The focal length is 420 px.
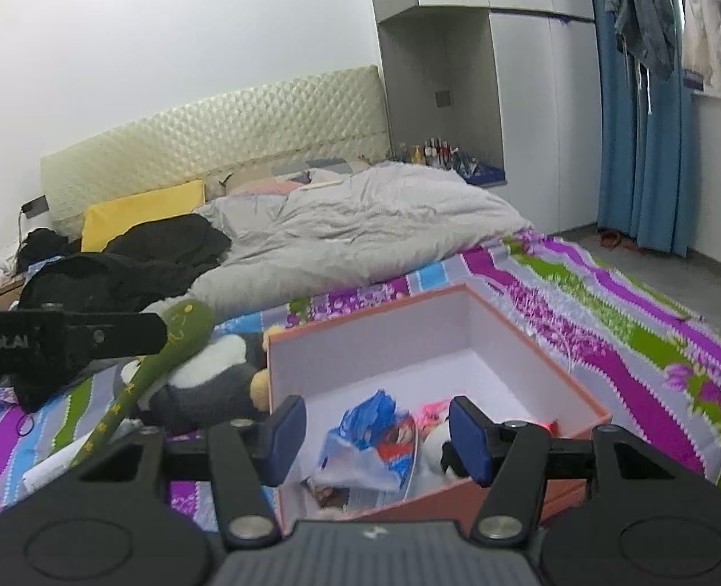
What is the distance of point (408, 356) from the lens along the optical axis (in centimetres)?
64.3

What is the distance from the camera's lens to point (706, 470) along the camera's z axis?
0.36 m

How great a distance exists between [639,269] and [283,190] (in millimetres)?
1758

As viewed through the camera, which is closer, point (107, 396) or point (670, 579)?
point (670, 579)

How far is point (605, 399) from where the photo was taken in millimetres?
480

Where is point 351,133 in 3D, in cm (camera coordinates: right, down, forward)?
(-5.1, -80.0, 203.6)

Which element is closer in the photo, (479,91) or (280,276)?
(280,276)

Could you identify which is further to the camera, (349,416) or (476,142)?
(476,142)

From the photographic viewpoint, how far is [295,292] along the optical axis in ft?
2.77

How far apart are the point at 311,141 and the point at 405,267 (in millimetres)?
1337

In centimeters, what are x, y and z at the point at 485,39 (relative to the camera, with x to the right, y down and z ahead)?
(57.2, -119.4, 167.7)

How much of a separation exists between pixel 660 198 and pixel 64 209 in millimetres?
3048

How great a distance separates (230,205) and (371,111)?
1.12 meters

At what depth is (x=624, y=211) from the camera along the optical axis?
207.7 centimetres

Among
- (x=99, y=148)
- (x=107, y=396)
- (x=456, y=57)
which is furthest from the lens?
(x=456, y=57)

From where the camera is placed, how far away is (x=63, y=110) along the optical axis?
5.313ft

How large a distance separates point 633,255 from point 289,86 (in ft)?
6.58

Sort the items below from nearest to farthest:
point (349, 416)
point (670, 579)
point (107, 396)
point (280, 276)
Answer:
point (670, 579) → point (349, 416) → point (107, 396) → point (280, 276)

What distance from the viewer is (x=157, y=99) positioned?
177.0cm

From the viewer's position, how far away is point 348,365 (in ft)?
2.05

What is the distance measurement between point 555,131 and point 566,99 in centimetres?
19.5

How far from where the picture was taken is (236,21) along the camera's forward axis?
173.6 centimetres

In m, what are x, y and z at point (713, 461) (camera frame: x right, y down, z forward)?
(0.439, 0.209, 0.362)
